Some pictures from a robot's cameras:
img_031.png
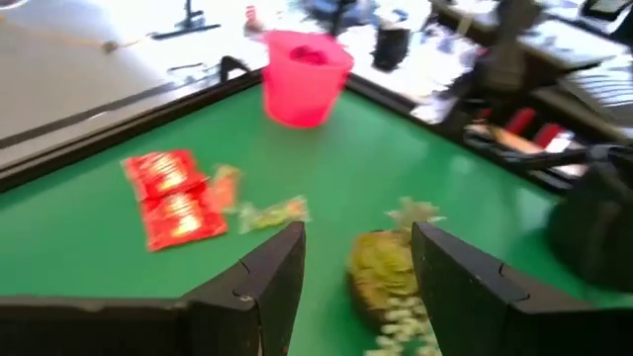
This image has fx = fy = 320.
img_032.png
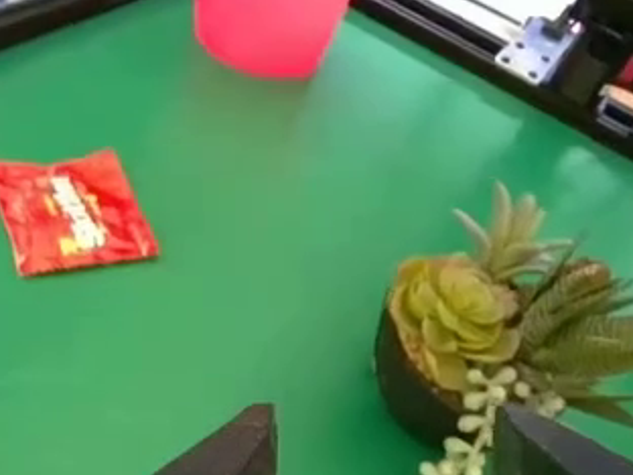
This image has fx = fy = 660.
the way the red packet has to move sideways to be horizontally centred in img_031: right.
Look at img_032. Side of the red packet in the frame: left.
